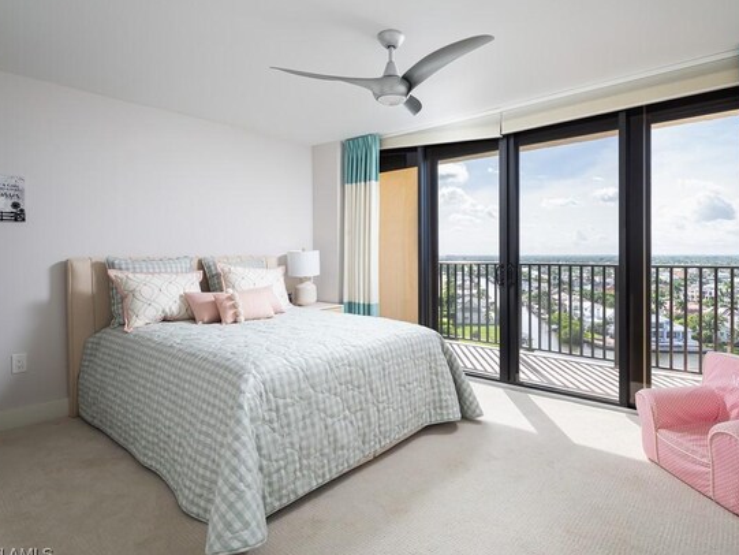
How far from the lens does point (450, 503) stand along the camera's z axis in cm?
193

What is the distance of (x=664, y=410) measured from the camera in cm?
218

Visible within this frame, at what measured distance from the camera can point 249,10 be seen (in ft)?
7.11

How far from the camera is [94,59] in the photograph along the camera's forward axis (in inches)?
107

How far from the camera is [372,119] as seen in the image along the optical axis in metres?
3.89

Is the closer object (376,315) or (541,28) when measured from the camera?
(541,28)

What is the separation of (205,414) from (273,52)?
2.11 meters

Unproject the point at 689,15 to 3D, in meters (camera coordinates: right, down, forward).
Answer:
(1.68, -1.37, 2.09)

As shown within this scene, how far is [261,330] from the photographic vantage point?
9.04ft

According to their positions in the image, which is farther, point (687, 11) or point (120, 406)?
point (120, 406)

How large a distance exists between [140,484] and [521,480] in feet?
6.37

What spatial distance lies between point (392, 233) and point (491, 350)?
5.99 feet

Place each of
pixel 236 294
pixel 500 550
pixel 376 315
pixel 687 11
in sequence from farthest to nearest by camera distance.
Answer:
pixel 376 315 → pixel 236 294 → pixel 687 11 → pixel 500 550

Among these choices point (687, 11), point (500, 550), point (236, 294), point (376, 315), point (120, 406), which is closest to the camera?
point (500, 550)

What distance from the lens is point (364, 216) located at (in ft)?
14.6

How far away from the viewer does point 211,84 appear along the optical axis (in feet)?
10.1

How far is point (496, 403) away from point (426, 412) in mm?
845

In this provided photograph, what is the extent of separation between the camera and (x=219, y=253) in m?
4.05

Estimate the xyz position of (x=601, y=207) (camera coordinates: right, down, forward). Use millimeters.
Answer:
(2104, -635, 3656)

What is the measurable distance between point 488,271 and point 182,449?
3.74m

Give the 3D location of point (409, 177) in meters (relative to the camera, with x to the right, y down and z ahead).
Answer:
(0.44, -1.10, 4.56)

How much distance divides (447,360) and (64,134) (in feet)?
10.4
